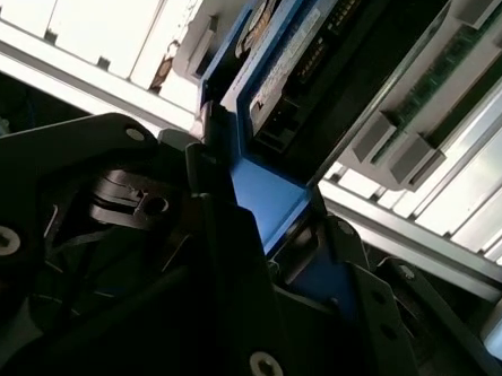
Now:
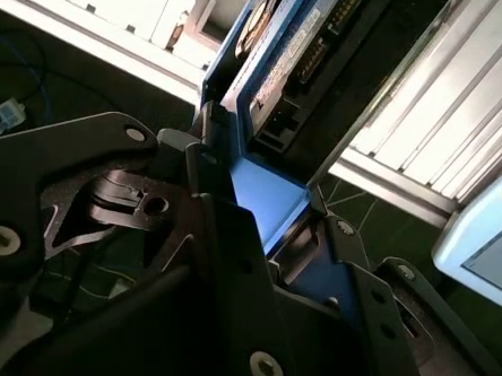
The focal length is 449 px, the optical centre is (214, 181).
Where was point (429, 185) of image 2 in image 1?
[481, 253]
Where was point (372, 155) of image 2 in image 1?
[412, 218]
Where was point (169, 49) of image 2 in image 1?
[154, 89]
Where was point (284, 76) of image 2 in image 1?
moved
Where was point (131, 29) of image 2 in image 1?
[104, 64]
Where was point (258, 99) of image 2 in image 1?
moved
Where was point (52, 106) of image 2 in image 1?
[39, 122]
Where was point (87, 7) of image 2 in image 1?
[45, 35]
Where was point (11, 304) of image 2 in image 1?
on the gripper
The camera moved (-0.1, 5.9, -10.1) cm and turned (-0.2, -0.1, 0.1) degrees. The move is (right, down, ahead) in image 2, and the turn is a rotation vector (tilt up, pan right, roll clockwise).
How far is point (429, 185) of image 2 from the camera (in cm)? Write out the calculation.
Match in image 1: (481, 253)
Lens distortion: small
Without the rotation = (481, 253) rotated by (0.2, 0.1, -0.1) degrees = (482, 251)
Disparity in y = 251 - 185 = 66 px
Pixels from centre = 251 - 181 = 70 px
Depth = (focal length * move down - pixels from centre * move ahead) / disparity = (449 * 5.9 - 70 * (-10.1)) / 66 = (2649.1 - (-707)) / 66 = 3356.1 / 66 = 50.9 cm
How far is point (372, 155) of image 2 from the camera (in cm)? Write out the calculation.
Match in image 1: (412, 218)
Lens distortion: small
Without the rotation = (412, 218) rotated by (0.2, 0.1, -0.1) degrees = (413, 216)
Disparity in y = 216 - 155 = 61 px
Pixels from centre = 216 - 181 = 35 px
Depth = (focal length * move down - pixels from centre * move ahead) / disparity = (449 * 5.9 - 35 * (-10.1)) / 61 = (2649.1 - (-353.5)) / 61 = 3002.6 / 61 = 49.2 cm
